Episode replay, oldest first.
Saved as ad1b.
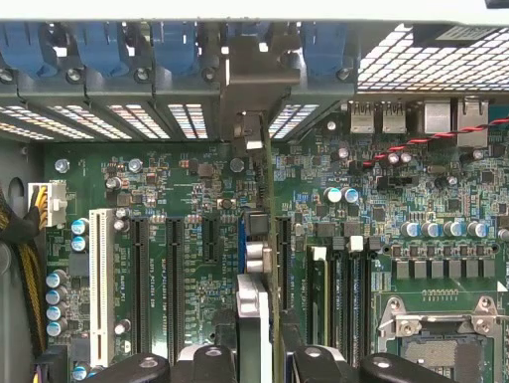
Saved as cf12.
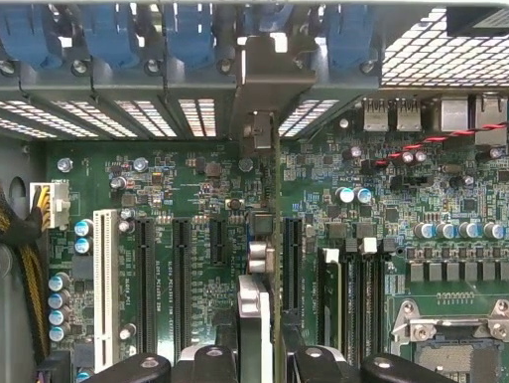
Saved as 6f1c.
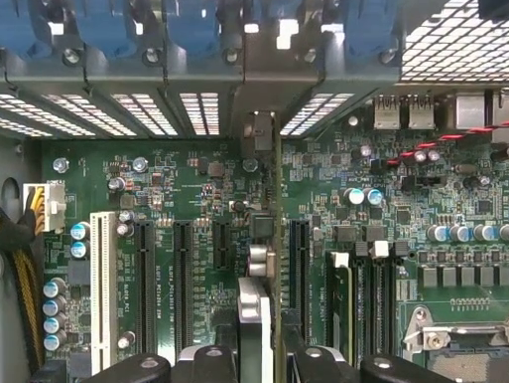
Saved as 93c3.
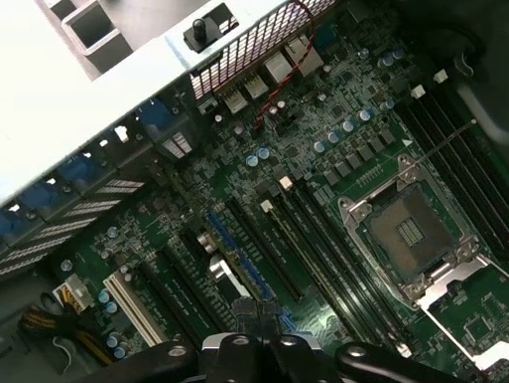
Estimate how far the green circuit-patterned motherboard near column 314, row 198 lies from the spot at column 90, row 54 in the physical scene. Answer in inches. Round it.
~7 inches.
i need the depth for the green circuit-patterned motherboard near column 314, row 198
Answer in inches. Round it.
~11 inches.
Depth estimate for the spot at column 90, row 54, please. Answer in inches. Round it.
~10 inches.
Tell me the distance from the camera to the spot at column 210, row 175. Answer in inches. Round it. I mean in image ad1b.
~9 inches.
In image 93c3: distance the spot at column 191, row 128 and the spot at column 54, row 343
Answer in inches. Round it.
~6 inches.
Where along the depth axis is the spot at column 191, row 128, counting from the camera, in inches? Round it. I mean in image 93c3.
~8 inches.
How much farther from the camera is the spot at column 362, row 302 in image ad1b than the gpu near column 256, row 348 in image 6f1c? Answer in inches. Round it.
3 inches.
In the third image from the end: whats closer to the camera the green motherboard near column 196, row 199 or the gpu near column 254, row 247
The gpu.
